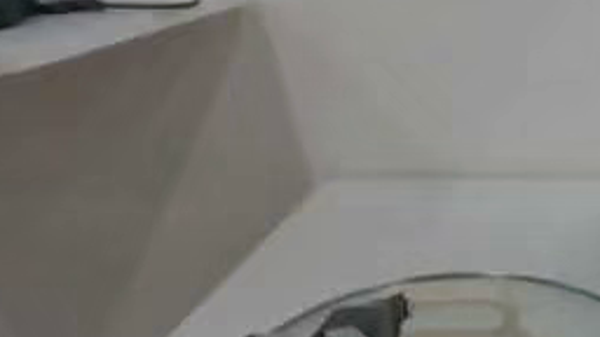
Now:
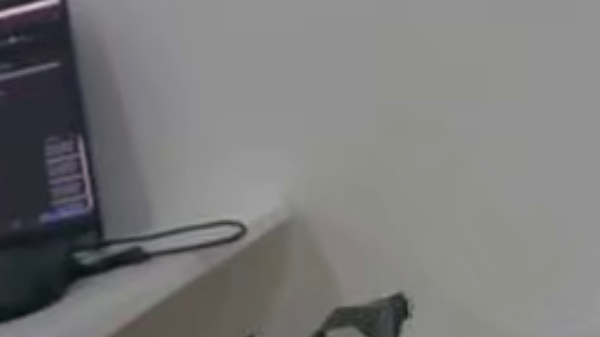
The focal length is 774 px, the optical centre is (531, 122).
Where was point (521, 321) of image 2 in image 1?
[445, 140]
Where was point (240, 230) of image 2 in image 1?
[195, 0]
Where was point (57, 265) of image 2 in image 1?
out of view
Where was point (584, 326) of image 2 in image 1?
[502, 155]
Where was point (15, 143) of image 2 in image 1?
out of view
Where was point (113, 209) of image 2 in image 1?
out of view
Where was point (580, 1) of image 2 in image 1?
out of view
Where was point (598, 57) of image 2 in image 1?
out of view
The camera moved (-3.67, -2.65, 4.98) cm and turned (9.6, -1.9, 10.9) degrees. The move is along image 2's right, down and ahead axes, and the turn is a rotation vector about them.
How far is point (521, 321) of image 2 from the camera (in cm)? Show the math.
In image 1: (445, 140)
Lens distortion: small
Corrected for the turn = (445, 140) rotated by (-9.6, 1.9, -10.9) degrees = (487, 284)
Parallax in y = 284 - 321 = -37 px
Pixels from centre = 284 - 122 = 162 px
Depth = (focal length · move down - pixels from centre · move ahead) / parallax = (774 · (-2.65) - 162 · 4.98) / (-37) = (-2051.1 - 806.76) / (-37) = -2857.86 / (-37) = 77.2 cm
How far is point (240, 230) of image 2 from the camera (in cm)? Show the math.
In image 1: (195, 0)
Lens distortion: small
Corrected for the turn = (195, 0) rotated by (-9.6, 1.9, -10.9) degrees = (222, 193)
Parallax in y = 193 - 230 = -37 px
Pixels from centre = 193 - 122 = 71 px
Depth = (focal length · move down - pixels from centre · move ahead) / parallax = (774 · (-2.65) - 71 · 4.98) / (-37) = (-2051.1 - 353.58) / (-37) = -2404.68 / (-37) = 65.0 cm
